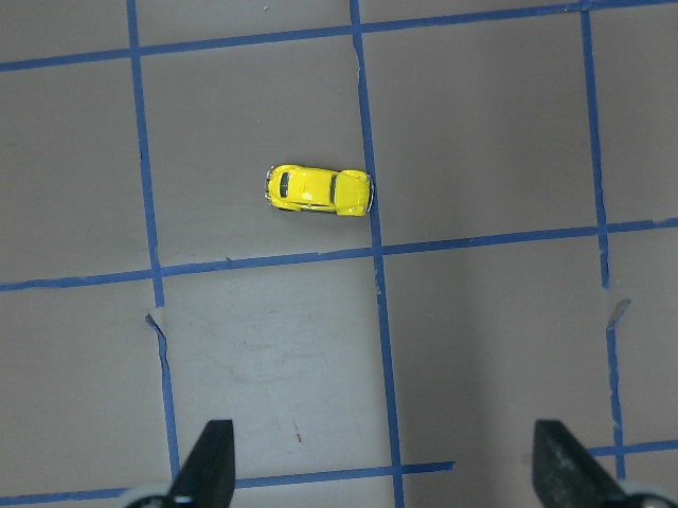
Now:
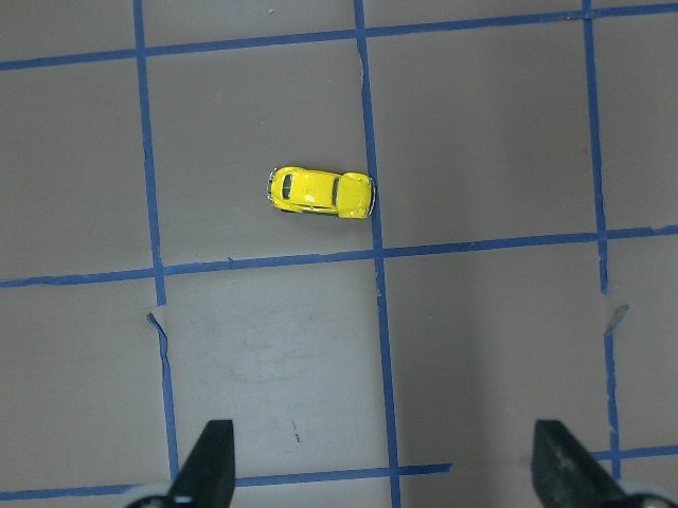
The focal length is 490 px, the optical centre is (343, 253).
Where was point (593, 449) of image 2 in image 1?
[596, 445]
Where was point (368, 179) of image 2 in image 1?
[366, 176]
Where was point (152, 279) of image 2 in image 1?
[149, 281]
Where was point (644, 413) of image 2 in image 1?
[647, 407]
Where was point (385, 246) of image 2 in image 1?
[384, 243]
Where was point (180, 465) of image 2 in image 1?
[181, 465]
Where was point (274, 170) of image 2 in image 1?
[272, 169]
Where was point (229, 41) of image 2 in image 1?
[223, 39]
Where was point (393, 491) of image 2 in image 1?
[396, 490]
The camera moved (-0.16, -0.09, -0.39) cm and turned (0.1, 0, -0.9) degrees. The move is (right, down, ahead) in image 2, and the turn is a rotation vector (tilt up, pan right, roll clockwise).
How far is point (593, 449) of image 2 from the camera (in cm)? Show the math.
In image 1: (596, 445)
Lens distortion: small
With the camera's turn undone = (596, 445) rotated by (-0.1, 0, 0.9) degrees = (593, 450)
Parallax in y = 450 − 449 = 1 px, too small to triangulate
Depth by eye ≈ 53.3 cm
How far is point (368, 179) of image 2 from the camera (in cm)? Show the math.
In image 1: (366, 176)
Lens distortion: small
With the camera's turn undone = (366, 176) rotated by (-0.1, 0, 0.9) degrees = (367, 177)
Parallax in y = 177 − 179 = -2 px, too small to triangulate
Depth by eye ≈ 51.3 cm
